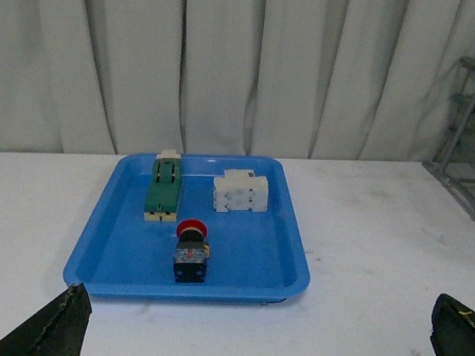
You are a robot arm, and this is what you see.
* **the blue tray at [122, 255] lateral side relative to the gripper:** Left
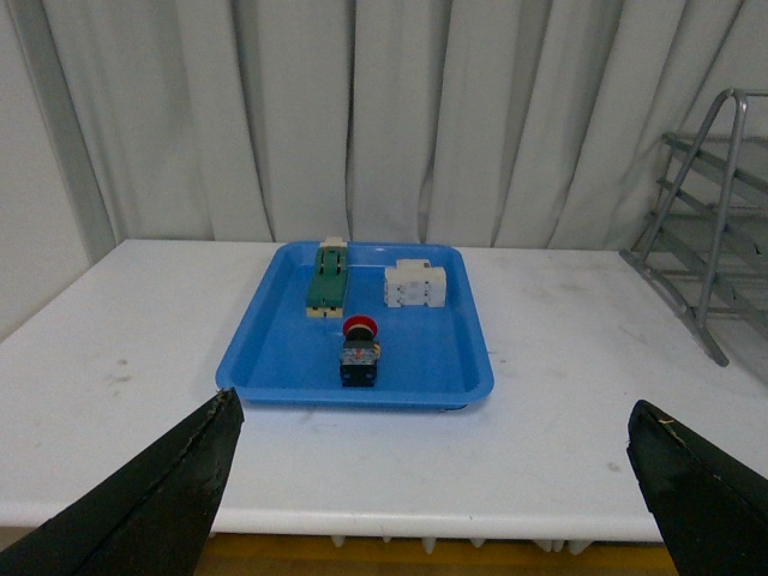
* **the blue tray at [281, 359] lateral side relative to the gripper:** Left
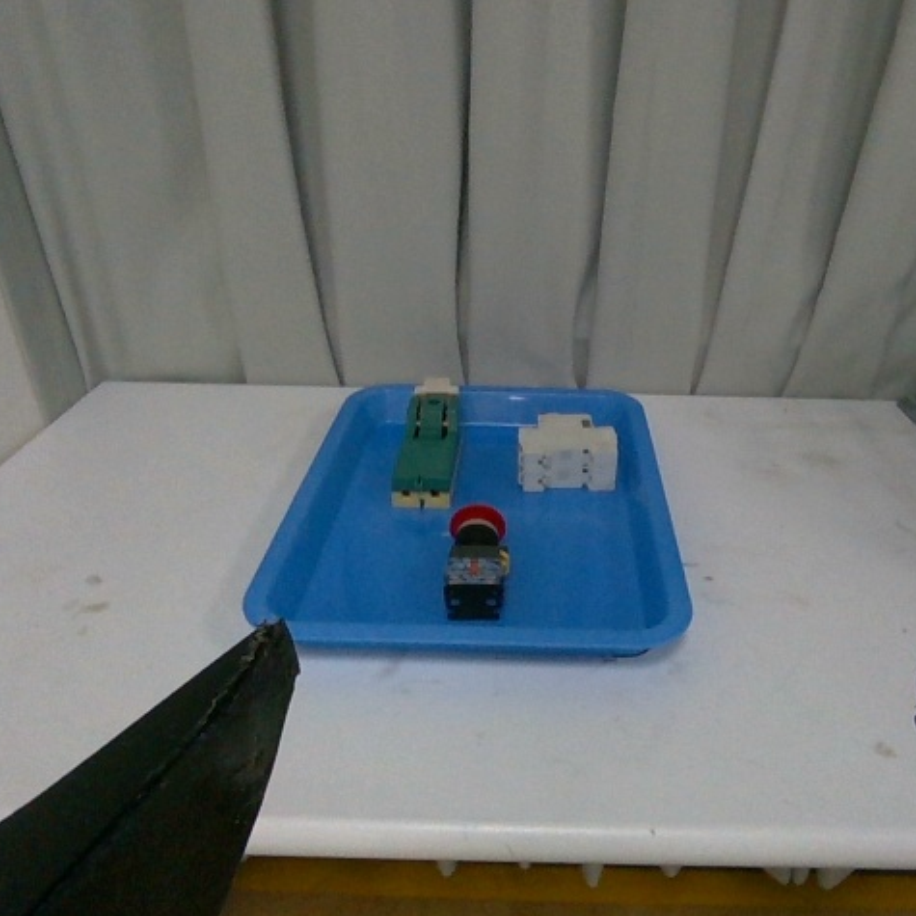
* **the blue tray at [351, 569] lateral side relative to the gripper:** Left
